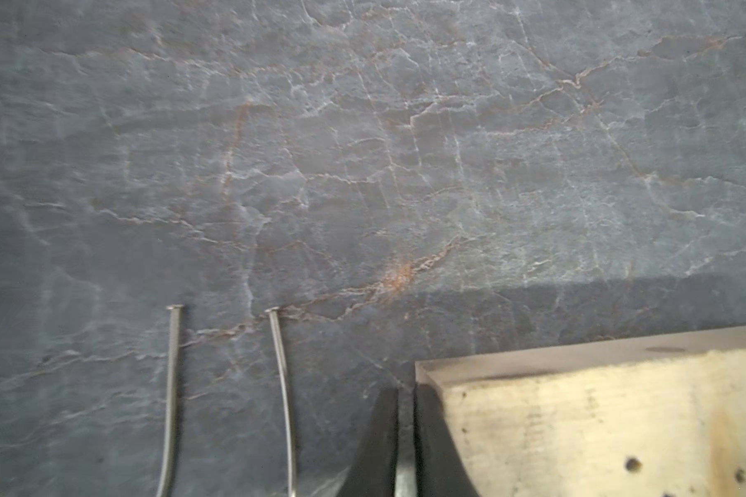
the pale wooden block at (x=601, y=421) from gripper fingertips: 0.071 metres
